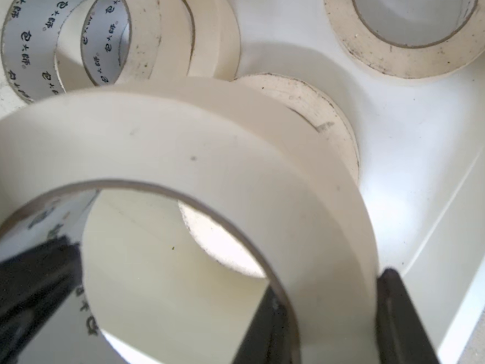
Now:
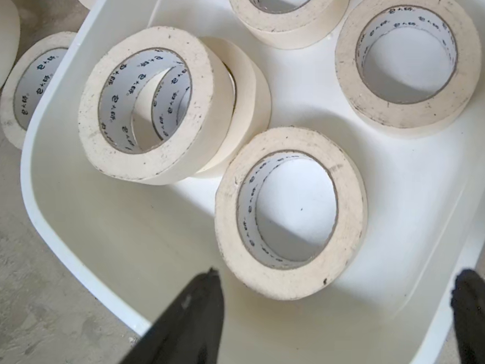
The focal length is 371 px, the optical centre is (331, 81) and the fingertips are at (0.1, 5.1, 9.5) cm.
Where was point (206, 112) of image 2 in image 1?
[154, 59]
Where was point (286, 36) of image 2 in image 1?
out of view
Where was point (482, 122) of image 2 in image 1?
out of view
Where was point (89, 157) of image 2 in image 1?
out of view
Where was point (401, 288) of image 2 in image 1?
[398, 256]
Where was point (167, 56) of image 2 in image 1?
out of view
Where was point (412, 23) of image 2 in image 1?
out of view
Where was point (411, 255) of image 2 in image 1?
[410, 219]
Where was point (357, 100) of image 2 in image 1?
[352, 42]
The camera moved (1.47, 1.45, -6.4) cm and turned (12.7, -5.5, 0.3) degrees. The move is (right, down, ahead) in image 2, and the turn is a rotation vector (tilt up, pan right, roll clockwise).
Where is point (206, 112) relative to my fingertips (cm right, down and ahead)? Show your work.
Same point in image 1: (154, 59)
Lens distortion: small, but non-square pixels can throw off triangulation
Depth by eye ≈ 27.5 cm
Right of the camera ≈ -9.3 cm
Down from the camera ≈ 2.1 cm
Offset = (right, down, depth) − fingertips = (-9.3, 2.1, 27.5) − (0.1, 5.1, 9.5) = (-9.4, -3.0, 18.0) cm
Between the fingers? no
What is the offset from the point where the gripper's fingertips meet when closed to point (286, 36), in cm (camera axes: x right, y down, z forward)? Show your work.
Same point in image 1: out of view, so can't triangulate
Depth by eye ≈ 33.3 cm
Right of the camera ≈ -4.0 cm
Down from the camera ≈ -3.8 cm
Offset = (right, down, depth) − fingertips = (-4.0, -3.8, 33.3) − (0.1, 5.1, 9.5) = (-4.1, -8.9, 23.8) cm
Between the fingers? no
